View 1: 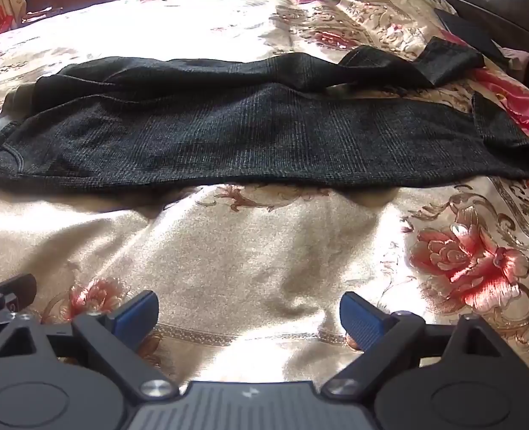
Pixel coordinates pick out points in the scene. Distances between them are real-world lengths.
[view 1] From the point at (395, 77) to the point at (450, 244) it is 30.6 centimetres.
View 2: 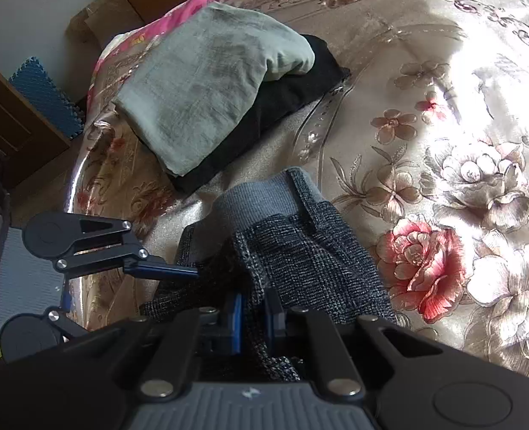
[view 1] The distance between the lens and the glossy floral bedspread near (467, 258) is 19.9 centimetres.
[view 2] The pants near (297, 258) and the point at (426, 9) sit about 38.3 centimetres from each other.
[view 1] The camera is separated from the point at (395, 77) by 41.3 centimetres.
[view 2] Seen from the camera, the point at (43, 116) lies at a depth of 142.9 centimetres.
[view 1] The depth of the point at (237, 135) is 30.6 centimetres.
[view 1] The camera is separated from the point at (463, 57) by 47.7 centimetres.
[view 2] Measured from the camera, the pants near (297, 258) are 20.2 centimetres away.
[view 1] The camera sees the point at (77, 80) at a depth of 33.4 centimetres.
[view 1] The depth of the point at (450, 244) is 21.5 centimetres.
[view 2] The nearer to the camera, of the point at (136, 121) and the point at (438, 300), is the point at (438, 300).
